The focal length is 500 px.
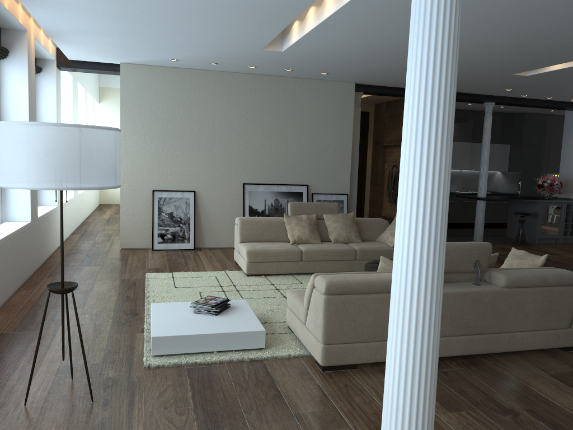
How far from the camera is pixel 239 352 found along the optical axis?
400 centimetres

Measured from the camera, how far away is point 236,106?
8423 millimetres

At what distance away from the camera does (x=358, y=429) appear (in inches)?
116

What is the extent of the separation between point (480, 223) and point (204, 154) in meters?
6.00

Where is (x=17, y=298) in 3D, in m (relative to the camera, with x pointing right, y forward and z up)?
(-2.86, 5.27, -0.89)

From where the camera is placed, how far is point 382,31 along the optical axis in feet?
17.7

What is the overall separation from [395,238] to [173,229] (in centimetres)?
694

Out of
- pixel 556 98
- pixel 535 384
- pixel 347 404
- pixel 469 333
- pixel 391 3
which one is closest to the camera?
pixel 347 404

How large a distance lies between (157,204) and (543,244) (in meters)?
7.87

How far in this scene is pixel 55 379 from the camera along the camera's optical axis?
11.3ft

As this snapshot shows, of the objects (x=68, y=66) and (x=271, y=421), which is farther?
(x=68, y=66)

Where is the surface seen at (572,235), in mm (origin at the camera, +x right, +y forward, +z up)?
(6237, 10814, -445)

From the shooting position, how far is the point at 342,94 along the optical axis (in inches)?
350

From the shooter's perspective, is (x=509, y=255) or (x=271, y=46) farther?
(x=271, y=46)

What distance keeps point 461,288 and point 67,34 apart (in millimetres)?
5421

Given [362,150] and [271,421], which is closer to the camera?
[271,421]

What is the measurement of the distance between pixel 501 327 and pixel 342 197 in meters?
5.22

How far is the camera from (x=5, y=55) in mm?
5890

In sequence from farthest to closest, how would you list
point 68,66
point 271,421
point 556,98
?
point 556,98
point 68,66
point 271,421

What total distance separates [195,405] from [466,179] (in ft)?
38.4

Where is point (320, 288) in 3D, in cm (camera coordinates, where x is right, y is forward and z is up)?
(26, 372, -55)

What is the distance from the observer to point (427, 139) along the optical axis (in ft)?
5.21

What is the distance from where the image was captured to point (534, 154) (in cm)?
1285
